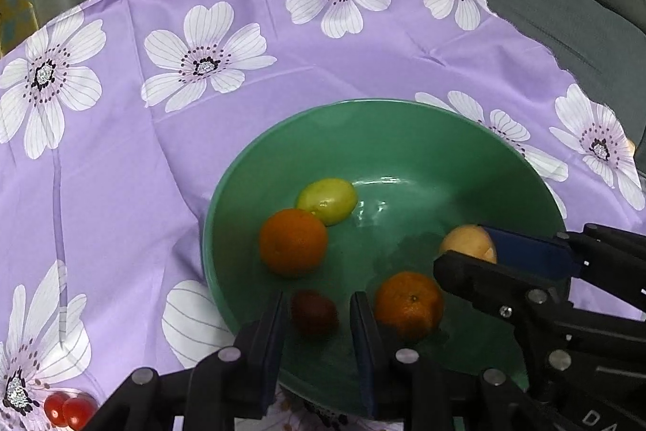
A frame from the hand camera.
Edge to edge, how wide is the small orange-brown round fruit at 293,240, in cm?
Looks like 4.2 centimeters.

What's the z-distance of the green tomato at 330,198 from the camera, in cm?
The green tomato at 330,198 sits about 20.2 centimeters away.

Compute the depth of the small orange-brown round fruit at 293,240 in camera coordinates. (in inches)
Close to 6.8 inches.

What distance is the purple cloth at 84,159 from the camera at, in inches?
I'd estimate 11.7 inches.

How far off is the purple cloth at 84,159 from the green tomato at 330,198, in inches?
It comes to 14.1 inches.

